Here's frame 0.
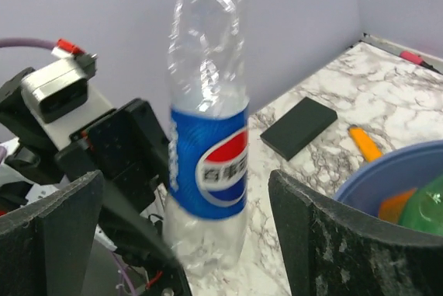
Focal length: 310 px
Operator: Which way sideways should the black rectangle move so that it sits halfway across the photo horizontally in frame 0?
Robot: left
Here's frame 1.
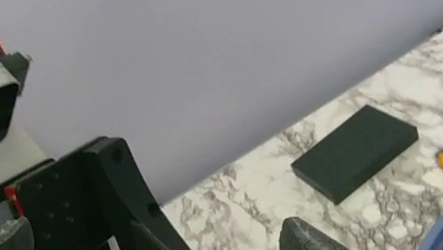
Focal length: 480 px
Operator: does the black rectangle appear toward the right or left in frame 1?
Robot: right
